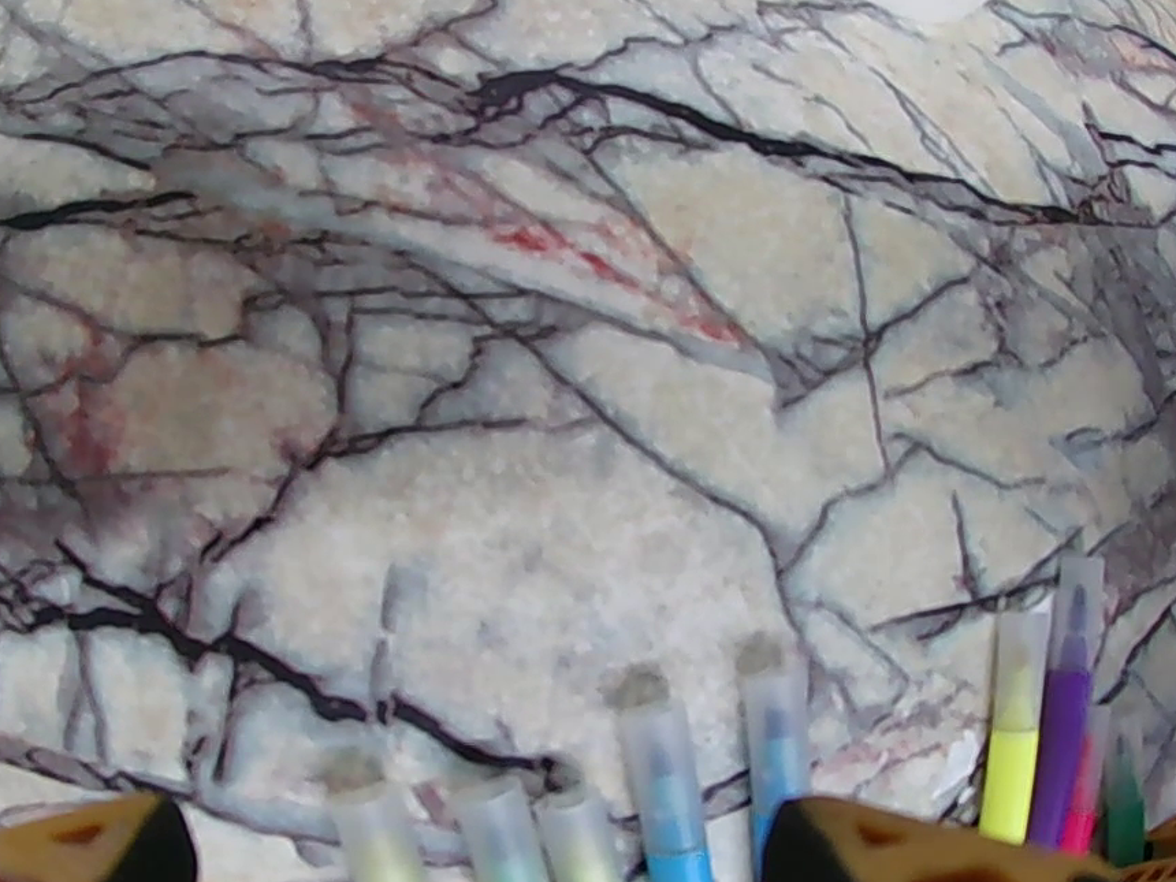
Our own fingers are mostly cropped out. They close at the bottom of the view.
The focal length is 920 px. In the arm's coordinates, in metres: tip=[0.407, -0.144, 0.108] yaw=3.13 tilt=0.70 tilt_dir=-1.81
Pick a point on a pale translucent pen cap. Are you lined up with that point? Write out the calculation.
Pale translucent pen cap: at (376, 834)
Going straight down, the gripper lands at: (346, 705)
Error right in the image ≈ 0.004 m
Error up in the image ≈ -0.028 m
Image right, in the arm's axes = (cos(yaw), sin(yaw)) = (cos(3.13), sin(3.13)) = (-1.000, 0.012)
Image up, in the arm's axes = (-sin(yaw), cos(yaw)) = (-0.012, -1.000)
Move = error right × image right + error up × image up = 0.004 × (-1.000, 0.012) + (-0.028) × (-0.012, -1.000) = (-0.004, 0.028) m
Goal = tip + move = (0.407, -0.144) + (-0.004, 0.028) = (0.403, -0.116) m
Length of the move = √((-0.004)² + 0.028²) = 0.028 m
Lined up (within 0.02 m)? 0.028 ≥ 0.02, so no
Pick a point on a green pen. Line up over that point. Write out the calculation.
Green pen: at (491, 810)
Going straight down, the gripper lands at: (346, 705)
Error right in the image ≈ 0.029 m
Error up in the image ≈ -0.024 m
Image right, in the arm's axes = (cos(yaw), sin(yaw)) = (cos(3.13), sin(3.13)) = (-1.000, 0.012)
Image up, in the arm's axes = (-sin(yaw), cos(yaw)) = (-0.012, -1.000)
Move = error right × image right + error up × image up = 0.029 × (-1.000, 0.012) + (-0.024) × (-0.012, -1.000) = (-0.029, 0.024) m
Goal = tip + move = (0.407, -0.144) + (-0.029, 0.024) = (0.378, -0.120) m
Length of the move = √((-0.029)² + 0.024²) = 0.038 m
Lined up to begin with (within 0.02 m)? 0.038 ≥ 0.02, so no
